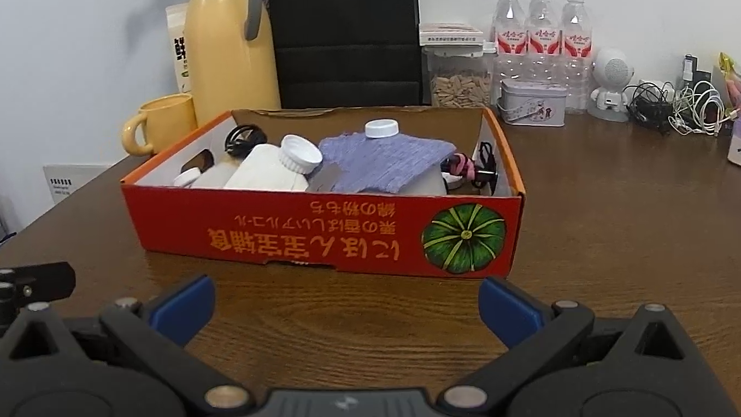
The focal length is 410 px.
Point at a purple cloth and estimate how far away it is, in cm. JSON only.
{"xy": [372, 163], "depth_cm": 30.9}
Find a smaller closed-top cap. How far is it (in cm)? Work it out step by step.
Pixel: (299, 156)
Endpoints: (280, 147), (319, 163)
Apparent size = sqrt((319 - 280)^2 + (163 - 147)^2) = 42 px
Real size ≈ 3.9 cm
Distance from the camera = focal length * real size / apparent size = 410 * 3.9 / 42 = 38.1 cm
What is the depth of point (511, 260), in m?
0.273
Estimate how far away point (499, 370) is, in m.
0.063
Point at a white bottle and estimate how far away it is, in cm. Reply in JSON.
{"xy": [576, 25], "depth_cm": 59.8}
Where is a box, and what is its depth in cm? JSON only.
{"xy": [397, 235], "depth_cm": 28.0}
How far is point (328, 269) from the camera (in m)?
0.314
